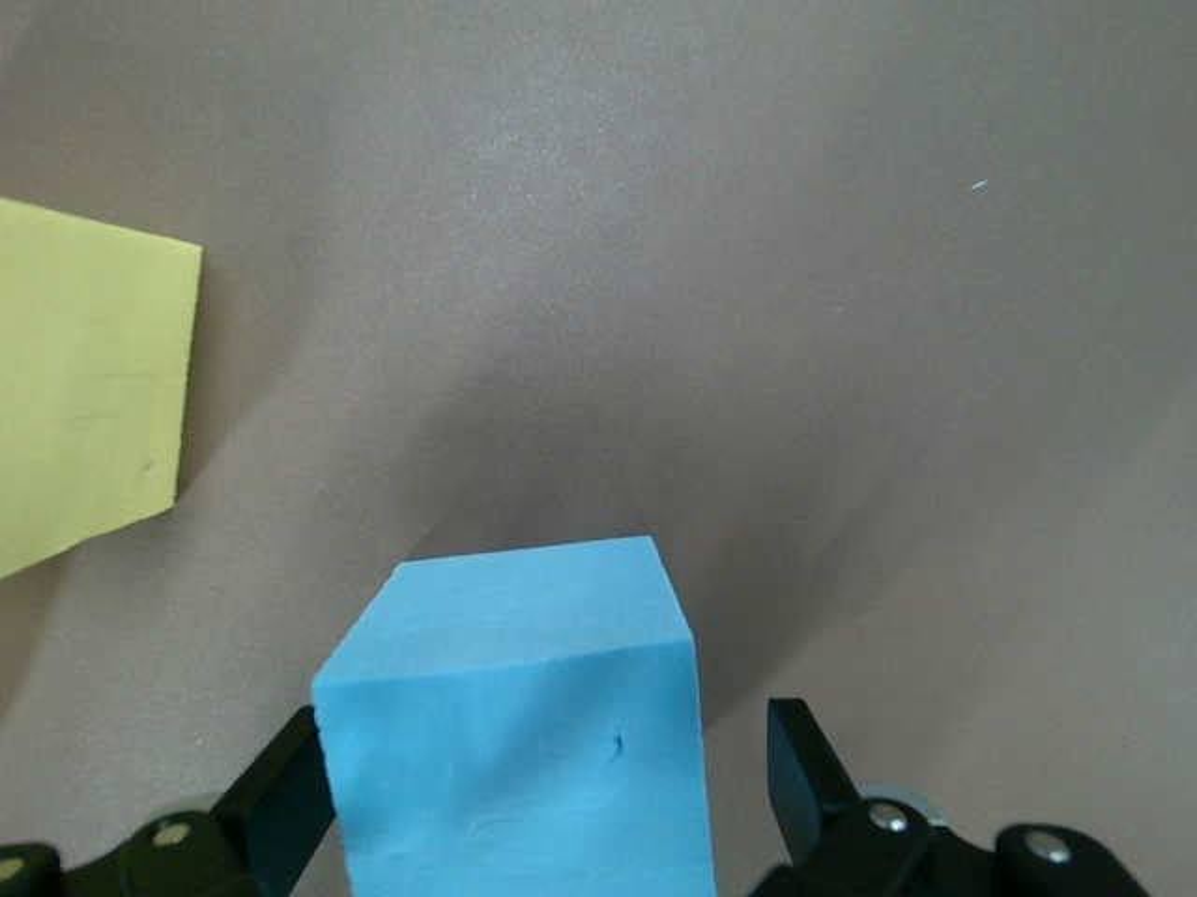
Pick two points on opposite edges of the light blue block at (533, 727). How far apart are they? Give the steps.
Actual span ≈ 5.8 cm
Edge pixels: (325, 745), (698, 714)
Span in the image = √((698 − 325)² + (745 − 714)²) = 374 px
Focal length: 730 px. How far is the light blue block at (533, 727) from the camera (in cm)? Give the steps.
Depth = focal length × actual span ÷ span in the image = 730 × 5.8 ÷ 374 = 11.3 cm
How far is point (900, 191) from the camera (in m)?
0.158
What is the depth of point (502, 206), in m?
0.156
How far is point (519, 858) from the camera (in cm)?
11.5
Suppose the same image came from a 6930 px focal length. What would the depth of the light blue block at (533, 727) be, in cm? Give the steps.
Depth = focal length × actual span ÷ span in the image = 6930 × 5.8 ÷ 374 = 107.5 cm
